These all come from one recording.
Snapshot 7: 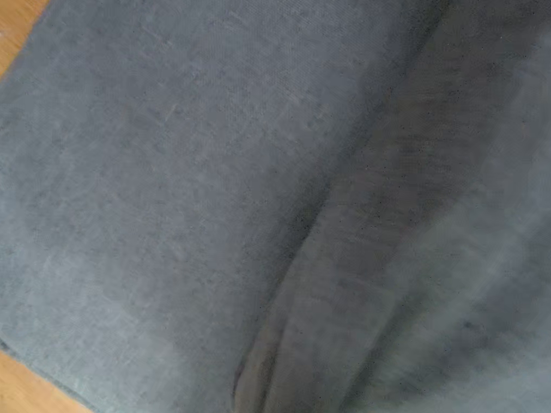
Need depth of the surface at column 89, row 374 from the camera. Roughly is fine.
About 113 millimetres
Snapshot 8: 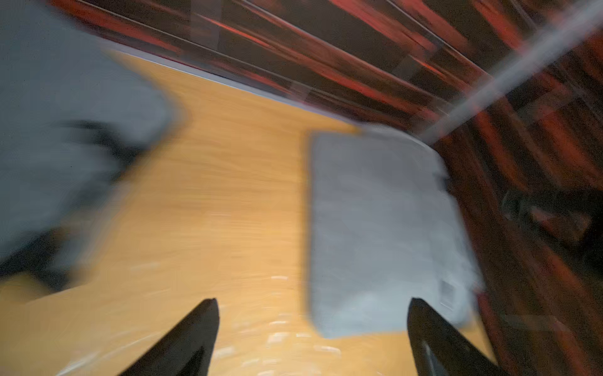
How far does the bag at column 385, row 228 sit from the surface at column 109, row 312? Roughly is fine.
About 443 millimetres
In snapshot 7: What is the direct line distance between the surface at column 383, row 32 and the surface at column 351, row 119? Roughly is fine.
About 25 millimetres
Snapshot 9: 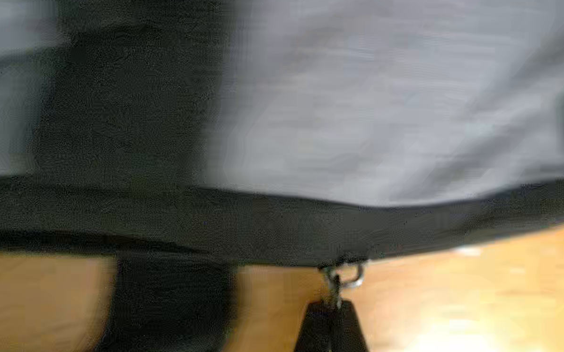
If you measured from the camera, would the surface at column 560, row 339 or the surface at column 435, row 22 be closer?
The surface at column 435, row 22
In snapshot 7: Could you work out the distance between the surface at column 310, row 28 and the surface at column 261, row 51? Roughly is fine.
About 16 millimetres
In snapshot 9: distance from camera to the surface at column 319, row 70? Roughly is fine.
About 80 millimetres
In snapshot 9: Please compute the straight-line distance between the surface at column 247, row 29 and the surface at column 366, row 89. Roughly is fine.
About 34 millimetres
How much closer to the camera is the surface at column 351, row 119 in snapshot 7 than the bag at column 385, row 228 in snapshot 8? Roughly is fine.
321 millimetres
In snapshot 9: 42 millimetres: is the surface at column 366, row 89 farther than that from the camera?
Yes
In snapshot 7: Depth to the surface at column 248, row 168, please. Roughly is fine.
About 112 millimetres
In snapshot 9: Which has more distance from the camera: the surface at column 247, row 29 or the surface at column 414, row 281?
The surface at column 414, row 281
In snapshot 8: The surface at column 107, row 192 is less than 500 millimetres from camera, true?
Yes
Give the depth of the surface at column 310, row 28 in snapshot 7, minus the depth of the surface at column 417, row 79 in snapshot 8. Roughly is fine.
-435 millimetres
